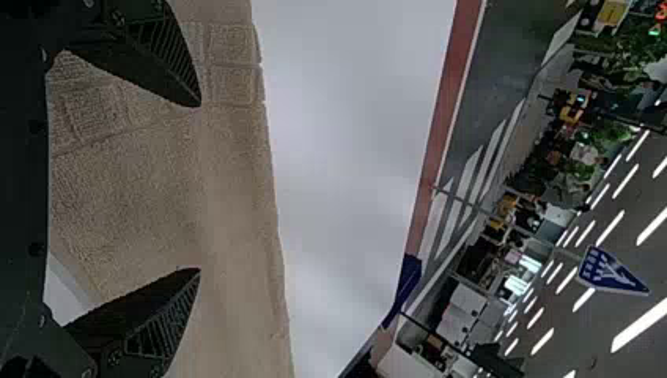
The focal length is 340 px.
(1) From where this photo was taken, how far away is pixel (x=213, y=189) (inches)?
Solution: roughly 10.9 inches
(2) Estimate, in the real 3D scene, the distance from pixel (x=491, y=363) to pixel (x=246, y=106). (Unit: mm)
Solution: roughly 5366 millimetres
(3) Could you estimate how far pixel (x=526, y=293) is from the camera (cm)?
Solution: roughly 841.6 centimetres
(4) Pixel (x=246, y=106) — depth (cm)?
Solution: roughly 26.6 centimetres
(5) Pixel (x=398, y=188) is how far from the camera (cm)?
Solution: roughly 62.1 centimetres
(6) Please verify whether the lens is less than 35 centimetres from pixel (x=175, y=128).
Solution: yes
